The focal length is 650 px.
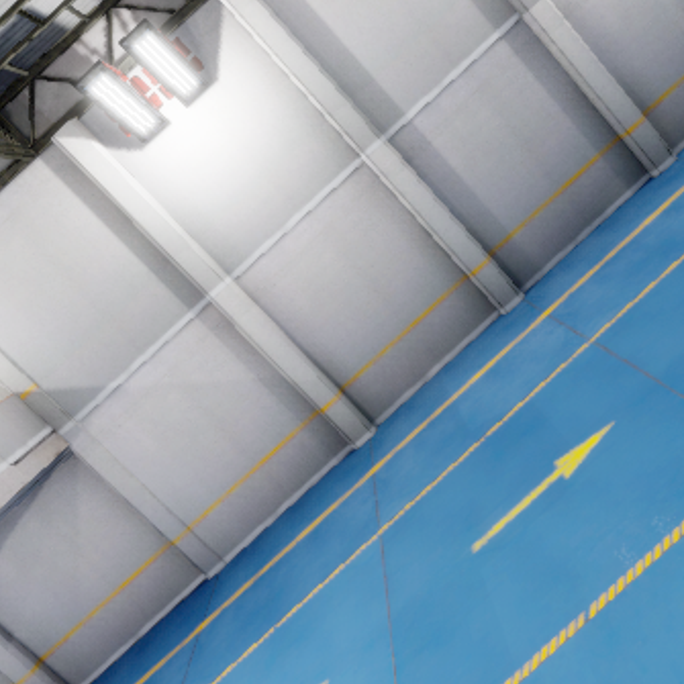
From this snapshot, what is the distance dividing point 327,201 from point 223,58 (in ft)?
10.5

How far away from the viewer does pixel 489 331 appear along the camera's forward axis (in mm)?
12434

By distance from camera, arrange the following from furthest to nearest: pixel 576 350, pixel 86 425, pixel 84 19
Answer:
pixel 86 425, pixel 84 19, pixel 576 350

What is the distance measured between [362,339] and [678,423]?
7204mm

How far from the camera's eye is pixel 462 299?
12610mm

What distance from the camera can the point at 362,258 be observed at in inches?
489

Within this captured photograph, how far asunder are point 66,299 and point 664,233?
34.7 ft

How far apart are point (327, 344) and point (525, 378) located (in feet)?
14.4

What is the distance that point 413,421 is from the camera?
468 inches

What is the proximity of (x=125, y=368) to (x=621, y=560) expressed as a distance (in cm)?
986

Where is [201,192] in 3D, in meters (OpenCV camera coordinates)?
(-2.58, -2.82, 12.17)

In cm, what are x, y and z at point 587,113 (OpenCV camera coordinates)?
(472, -441, 1175)

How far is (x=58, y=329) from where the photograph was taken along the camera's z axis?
503 inches

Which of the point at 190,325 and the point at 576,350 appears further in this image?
the point at 190,325

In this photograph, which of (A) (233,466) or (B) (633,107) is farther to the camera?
(A) (233,466)

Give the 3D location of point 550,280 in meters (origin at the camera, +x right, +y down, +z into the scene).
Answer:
(3.96, -1.19, 11.99)

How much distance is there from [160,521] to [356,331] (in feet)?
17.4

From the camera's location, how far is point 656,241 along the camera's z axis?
9683 mm

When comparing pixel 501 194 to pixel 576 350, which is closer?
pixel 576 350

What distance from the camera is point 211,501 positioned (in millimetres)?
13569

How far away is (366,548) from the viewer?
9.54 m

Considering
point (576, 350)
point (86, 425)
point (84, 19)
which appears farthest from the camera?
point (86, 425)

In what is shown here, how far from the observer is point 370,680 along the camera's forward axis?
23.6 ft
